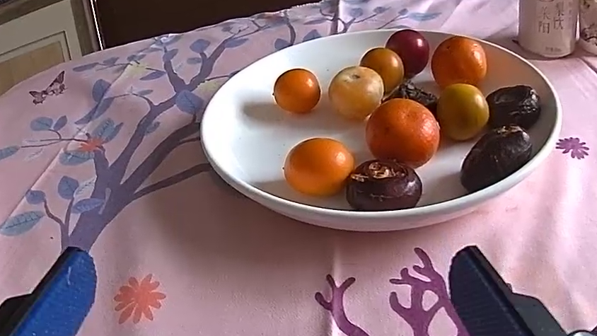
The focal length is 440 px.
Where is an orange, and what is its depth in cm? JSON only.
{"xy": [401, 129], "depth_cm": 24.8}
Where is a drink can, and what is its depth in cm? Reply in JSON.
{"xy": [546, 30], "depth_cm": 35.5}
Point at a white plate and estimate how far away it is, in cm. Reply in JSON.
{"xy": [247, 136], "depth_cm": 32.6}
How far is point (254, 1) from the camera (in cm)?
113.3
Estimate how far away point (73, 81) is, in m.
0.52
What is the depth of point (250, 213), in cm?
26.9
